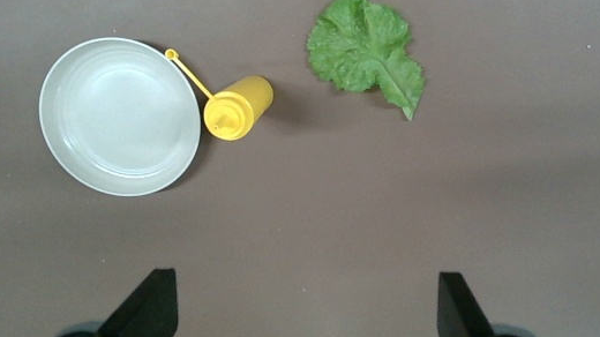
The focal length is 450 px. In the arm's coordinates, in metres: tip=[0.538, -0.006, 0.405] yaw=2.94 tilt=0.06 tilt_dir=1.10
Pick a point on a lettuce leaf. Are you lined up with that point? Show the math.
Lettuce leaf: pixel (357, 39)
Spot straight below the gripper: (334, 111)
Offset right in the image: about 0.029 m
Offset up in the image: about 0.089 m
Image right, in the arm's axes = (cos(yaw), sin(yaw)) = (cos(2.94), sin(2.94)) = (-0.980, 0.200)
Image up, in the arm's axes = (-sin(yaw), cos(yaw)) = (-0.200, -0.980)
Move = offset right * image right + offset up * image up = 0.029 * (-0.980, 0.200) + 0.089 * (-0.200, -0.980) = (-0.046, -0.081) m
Target = tip + move = (0.538, -0.006) + (-0.046, -0.081) = (0.492, -0.087) m
Distance to move = sqrt((-0.046)^2 + (-0.081)^2) = 0.093 m
Lined up (within 0.02 m)? 0.093 >= 0.02, so no
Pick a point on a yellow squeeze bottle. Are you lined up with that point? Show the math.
Yellow squeeze bottle: pixel (234, 109)
Spot straight below the gripper: (334, 111)
Offset right in the image: about -0.087 m
Offset up in the image: about 0.027 m
Image right, in the arm's axes = (cos(yaw), sin(yaw)) = (cos(2.94), sin(2.94)) = (-0.980, 0.200)
Image up, in the arm's axes = (-sin(yaw), cos(yaw)) = (-0.200, -0.980)
Move = offset right * image right + offset up * image up = -0.087 * (-0.980, 0.200) + 0.027 * (-0.200, -0.980) = (0.080, -0.044) m
Target = tip + move = (0.538, -0.006) + (0.080, -0.044) = (0.618, -0.050) m
Distance to move = sqrt(0.080^2 + (-0.044)^2) = 0.091 m
Lined up (within 0.02 m)? 0.091 >= 0.02, so no
